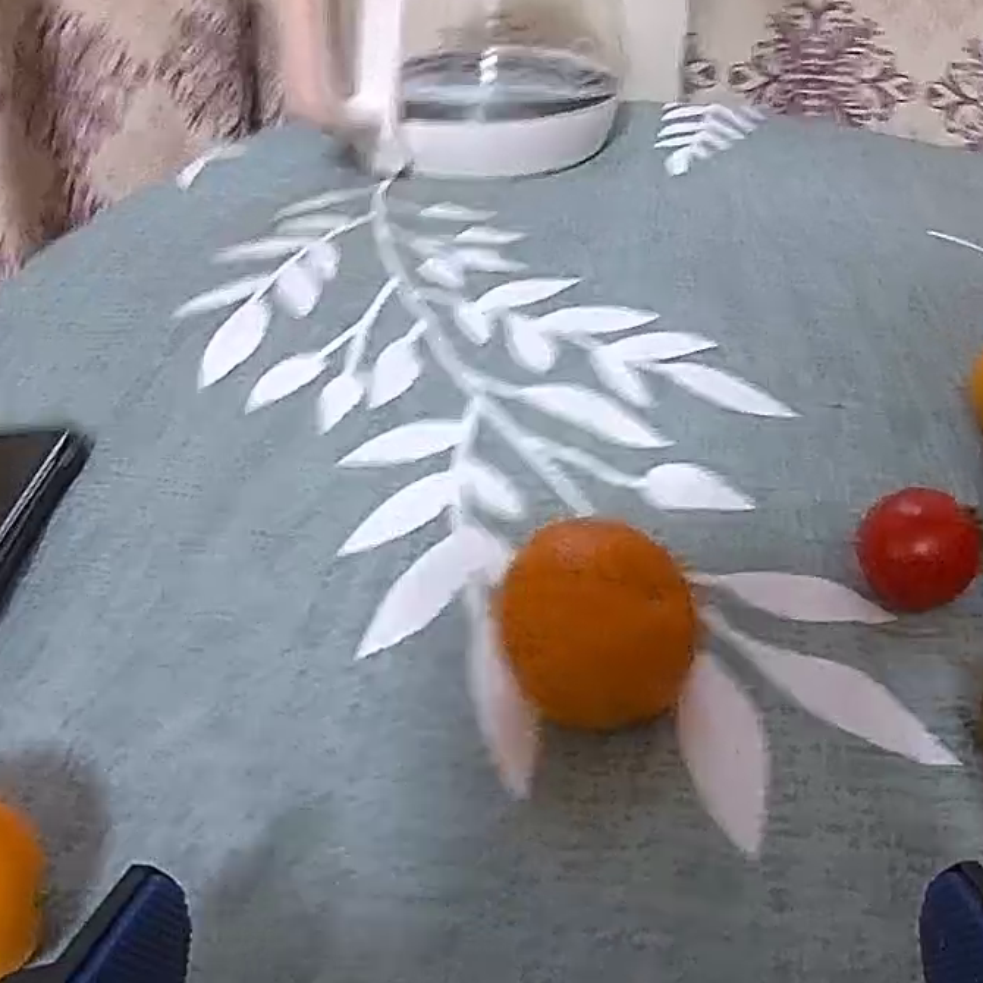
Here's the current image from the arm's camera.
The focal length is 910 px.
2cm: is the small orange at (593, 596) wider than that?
yep
